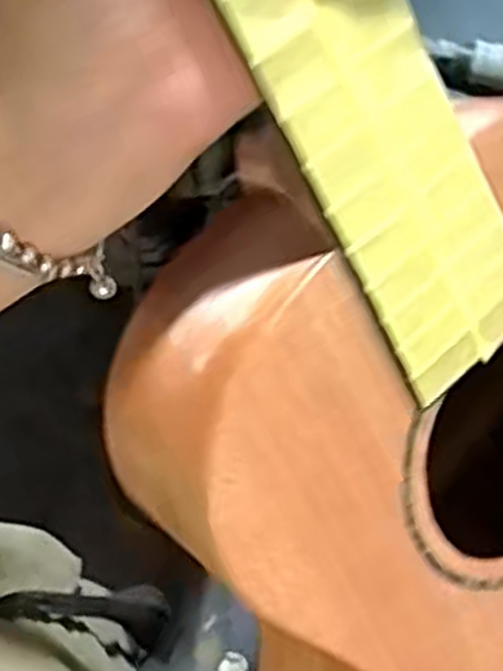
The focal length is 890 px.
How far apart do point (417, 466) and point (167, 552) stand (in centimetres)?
100.9

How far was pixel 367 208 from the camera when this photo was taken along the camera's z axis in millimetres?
209

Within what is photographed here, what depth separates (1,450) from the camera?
125.2 centimetres

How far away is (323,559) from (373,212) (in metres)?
0.09

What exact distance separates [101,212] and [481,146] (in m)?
0.10

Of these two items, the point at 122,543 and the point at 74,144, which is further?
the point at 122,543

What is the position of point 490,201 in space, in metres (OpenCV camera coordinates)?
(0.062, -0.035, 0.227)

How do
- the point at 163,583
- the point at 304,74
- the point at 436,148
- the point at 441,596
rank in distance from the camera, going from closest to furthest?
the point at 304,74
the point at 436,148
the point at 441,596
the point at 163,583

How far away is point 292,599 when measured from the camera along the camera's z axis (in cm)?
22.5

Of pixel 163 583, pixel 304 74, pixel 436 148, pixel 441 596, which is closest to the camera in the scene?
pixel 304 74

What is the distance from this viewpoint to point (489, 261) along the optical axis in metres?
0.23

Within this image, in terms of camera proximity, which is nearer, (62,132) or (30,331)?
(62,132)

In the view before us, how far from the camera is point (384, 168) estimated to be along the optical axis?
20.9cm

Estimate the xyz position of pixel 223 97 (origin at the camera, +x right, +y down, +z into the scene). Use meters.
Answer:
(-0.007, -0.055, 0.203)

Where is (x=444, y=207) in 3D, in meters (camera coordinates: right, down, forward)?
(0.048, -0.032, 0.220)

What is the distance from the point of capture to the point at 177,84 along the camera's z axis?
19.4 centimetres

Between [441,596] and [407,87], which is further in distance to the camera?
[441,596]

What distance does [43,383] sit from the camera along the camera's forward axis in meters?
1.26

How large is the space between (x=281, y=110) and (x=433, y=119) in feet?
0.14

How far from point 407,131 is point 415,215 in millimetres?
21

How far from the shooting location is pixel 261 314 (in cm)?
21.3

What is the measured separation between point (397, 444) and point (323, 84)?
9.6 centimetres

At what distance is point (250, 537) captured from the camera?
0.22m
